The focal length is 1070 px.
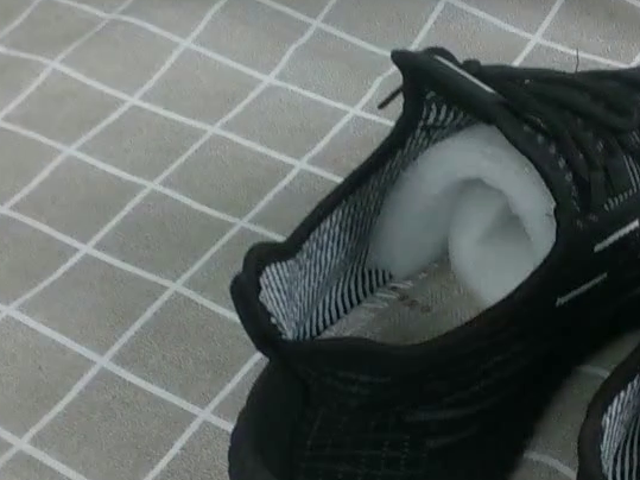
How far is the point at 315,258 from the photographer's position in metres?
0.327

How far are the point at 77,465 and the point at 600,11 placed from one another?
0.311 m

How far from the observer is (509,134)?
0.298 metres

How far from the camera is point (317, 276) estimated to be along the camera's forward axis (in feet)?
1.095

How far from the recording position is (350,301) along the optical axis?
0.362 meters

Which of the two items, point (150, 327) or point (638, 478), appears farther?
point (150, 327)

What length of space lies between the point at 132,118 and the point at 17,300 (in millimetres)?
116

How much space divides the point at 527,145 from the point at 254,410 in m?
0.112

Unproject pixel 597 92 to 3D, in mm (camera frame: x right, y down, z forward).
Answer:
(87, -47, 334)

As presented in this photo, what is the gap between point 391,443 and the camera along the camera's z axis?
0.297 m

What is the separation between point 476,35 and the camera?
1.673 feet

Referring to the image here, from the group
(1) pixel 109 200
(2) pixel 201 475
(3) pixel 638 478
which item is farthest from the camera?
(1) pixel 109 200

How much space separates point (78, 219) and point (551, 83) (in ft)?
0.758

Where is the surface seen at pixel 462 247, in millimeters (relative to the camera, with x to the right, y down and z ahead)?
(46, 2, 348)

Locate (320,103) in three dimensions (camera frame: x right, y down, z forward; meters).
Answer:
(0.000, -0.063, 0.503)

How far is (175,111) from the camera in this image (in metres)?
0.519

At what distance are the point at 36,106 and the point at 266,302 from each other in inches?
11.46

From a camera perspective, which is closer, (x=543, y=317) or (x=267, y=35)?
(x=543, y=317)

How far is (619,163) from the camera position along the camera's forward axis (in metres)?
0.314

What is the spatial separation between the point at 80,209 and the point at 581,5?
25.0 cm

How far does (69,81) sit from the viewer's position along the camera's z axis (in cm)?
55.1

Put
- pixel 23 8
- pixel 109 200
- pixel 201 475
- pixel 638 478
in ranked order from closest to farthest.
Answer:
1. pixel 638 478
2. pixel 201 475
3. pixel 109 200
4. pixel 23 8

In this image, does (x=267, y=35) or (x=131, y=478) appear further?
(x=267, y=35)
